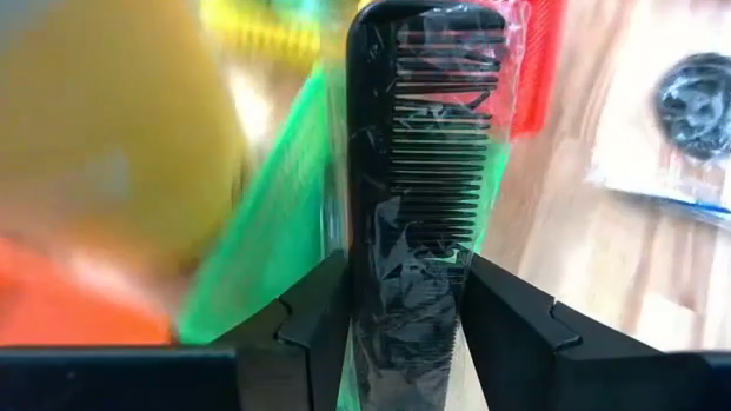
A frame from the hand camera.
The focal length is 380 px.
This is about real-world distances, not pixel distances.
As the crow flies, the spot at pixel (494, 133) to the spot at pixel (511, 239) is nineteen centimetres.
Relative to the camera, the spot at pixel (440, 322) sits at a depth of nine centimetres.
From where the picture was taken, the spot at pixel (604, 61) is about thirty centimetres away.
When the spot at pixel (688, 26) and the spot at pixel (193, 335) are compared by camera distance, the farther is the spot at pixel (688, 26).
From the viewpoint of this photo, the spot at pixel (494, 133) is eight centimetres away.
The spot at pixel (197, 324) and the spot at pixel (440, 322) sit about twelve centimetres from each other.
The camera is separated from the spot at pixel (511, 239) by twenty-five centimetres.
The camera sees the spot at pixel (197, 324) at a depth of sixteen centimetres.
